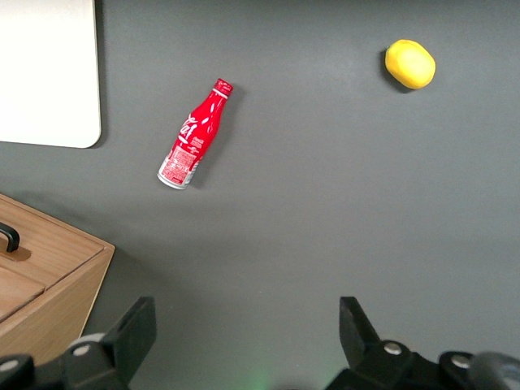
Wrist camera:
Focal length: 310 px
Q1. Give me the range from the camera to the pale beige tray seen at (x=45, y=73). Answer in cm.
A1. 51.3

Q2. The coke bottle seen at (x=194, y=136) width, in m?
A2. 0.050

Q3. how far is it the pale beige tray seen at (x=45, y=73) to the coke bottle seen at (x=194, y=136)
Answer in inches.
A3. 11.0

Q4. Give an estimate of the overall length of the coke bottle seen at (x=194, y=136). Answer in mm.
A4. 185

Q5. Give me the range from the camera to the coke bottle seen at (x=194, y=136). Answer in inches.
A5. 18.8

